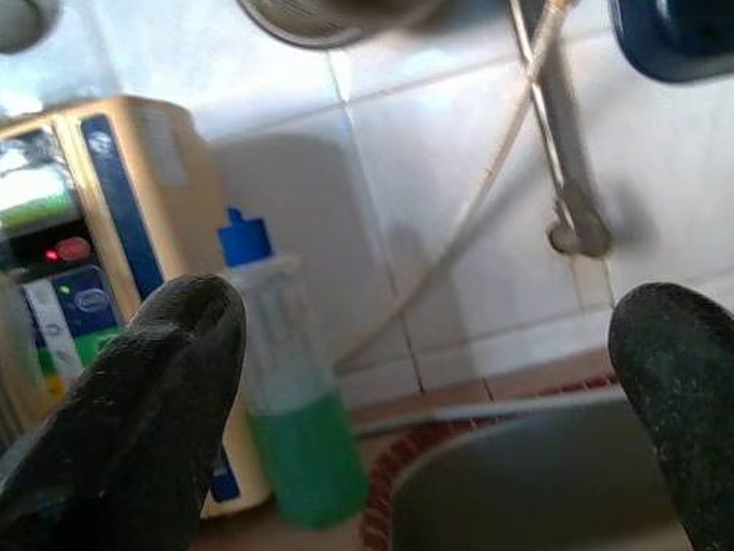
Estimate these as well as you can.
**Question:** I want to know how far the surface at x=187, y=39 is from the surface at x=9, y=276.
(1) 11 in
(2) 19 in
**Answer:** 1

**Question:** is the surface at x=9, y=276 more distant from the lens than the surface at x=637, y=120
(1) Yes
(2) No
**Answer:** 2

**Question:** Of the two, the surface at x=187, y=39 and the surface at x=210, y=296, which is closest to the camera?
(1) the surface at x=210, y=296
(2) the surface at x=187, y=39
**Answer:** 1

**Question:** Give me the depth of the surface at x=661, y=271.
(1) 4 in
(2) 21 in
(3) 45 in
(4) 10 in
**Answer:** 2

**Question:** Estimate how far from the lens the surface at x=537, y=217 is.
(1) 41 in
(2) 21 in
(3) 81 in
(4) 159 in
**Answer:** 2

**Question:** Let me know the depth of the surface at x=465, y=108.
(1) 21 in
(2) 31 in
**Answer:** 1

